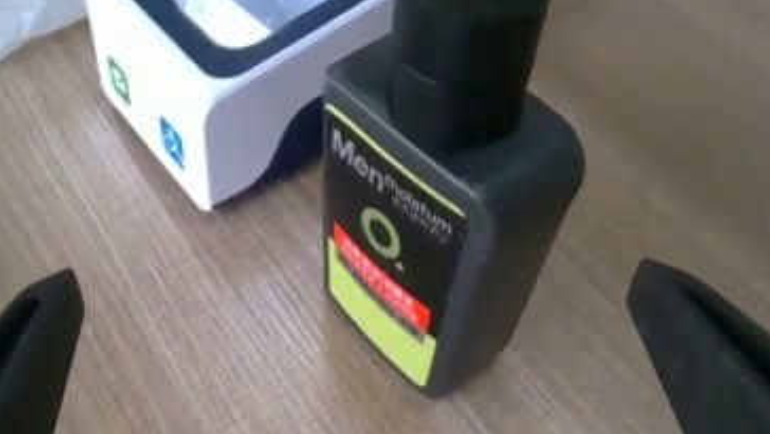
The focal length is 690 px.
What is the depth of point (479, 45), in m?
0.140
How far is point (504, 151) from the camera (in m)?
0.161
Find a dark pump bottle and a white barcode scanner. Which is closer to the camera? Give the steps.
Dark pump bottle: at (453, 155), depth: about 16.0 cm
White barcode scanner: at (223, 20), depth: about 25.5 cm
Compare the depths: 16.0 < 25.5
Closer to the camera: dark pump bottle
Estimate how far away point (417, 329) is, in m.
0.203
